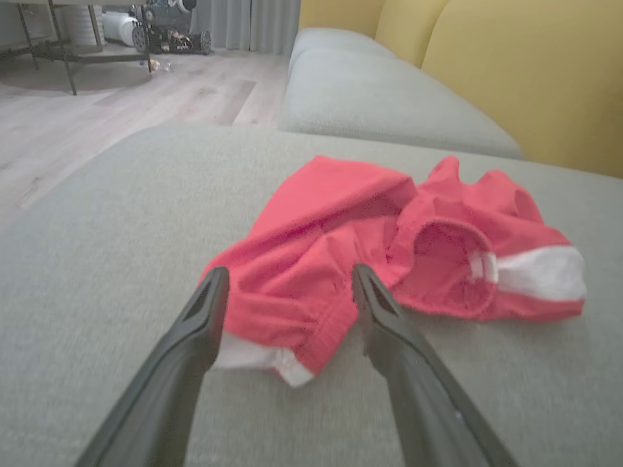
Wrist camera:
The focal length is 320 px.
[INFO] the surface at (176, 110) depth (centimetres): 163
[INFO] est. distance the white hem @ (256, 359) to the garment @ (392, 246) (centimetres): 12
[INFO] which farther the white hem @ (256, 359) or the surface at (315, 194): surface at (315, 194)
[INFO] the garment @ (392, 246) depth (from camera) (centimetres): 23
